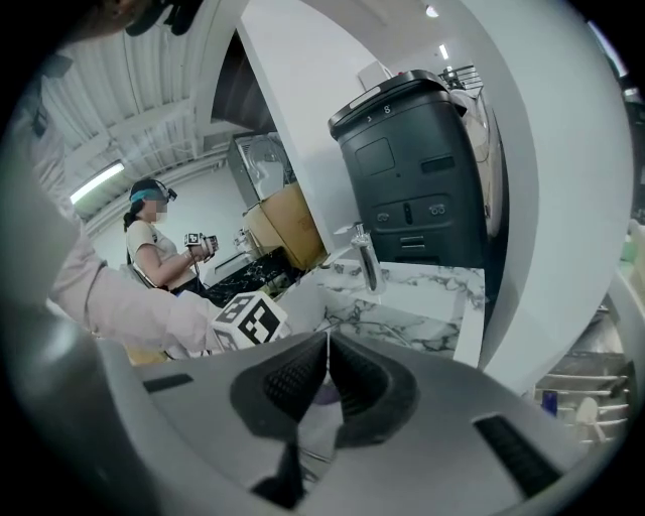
| the spot at pixel (303, 118) camera range | 661 millimetres. |
| the spot at pixel (461, 206) camera range | 424 millimetres. |
| the spot at pixel (375, 258) camera range | 318 millimetres. |
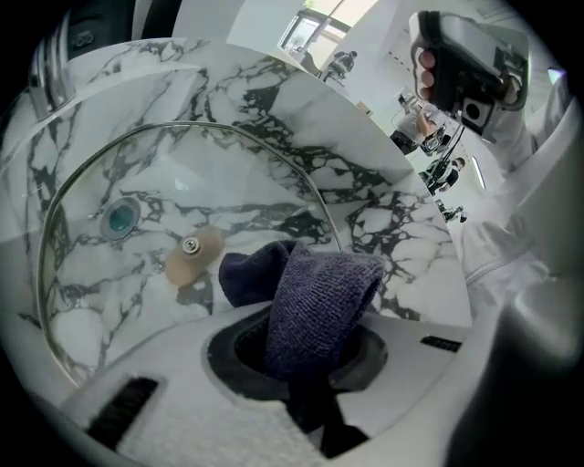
| the beige knob near (189, 255) camera range | 133 millimetres. |
| the spot at pixel (202, 298) camera range | 122 millimetres. |
| the spot at pixel (255, 241) camera range | 176 millimetres. |
